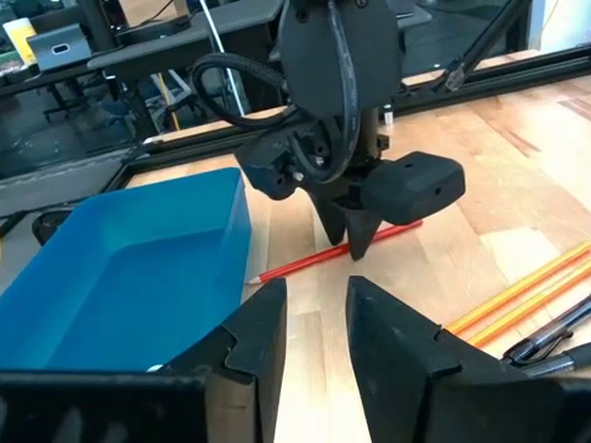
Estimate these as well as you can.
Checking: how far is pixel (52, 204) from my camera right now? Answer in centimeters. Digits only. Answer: 269.6
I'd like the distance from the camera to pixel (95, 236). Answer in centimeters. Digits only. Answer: 42.7
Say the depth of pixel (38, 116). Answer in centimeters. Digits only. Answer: 334.7
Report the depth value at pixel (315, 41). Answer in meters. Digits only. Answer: 0.200
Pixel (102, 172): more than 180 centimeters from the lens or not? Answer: Yes.
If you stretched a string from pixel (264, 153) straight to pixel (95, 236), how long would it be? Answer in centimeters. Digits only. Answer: 25.9
